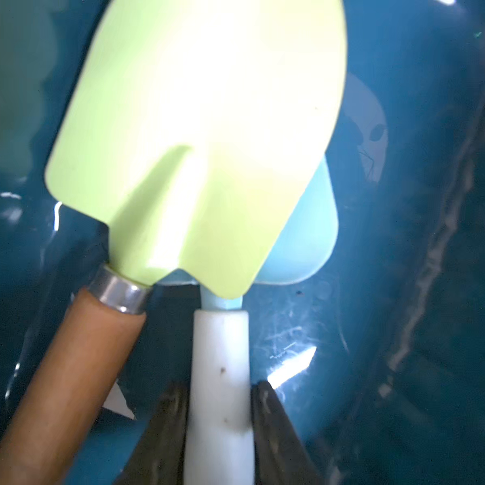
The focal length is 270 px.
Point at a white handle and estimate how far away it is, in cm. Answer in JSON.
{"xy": [219, 462], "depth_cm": 6.9}
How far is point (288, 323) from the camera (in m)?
0.106
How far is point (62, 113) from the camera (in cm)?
8.4
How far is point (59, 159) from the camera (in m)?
0.075
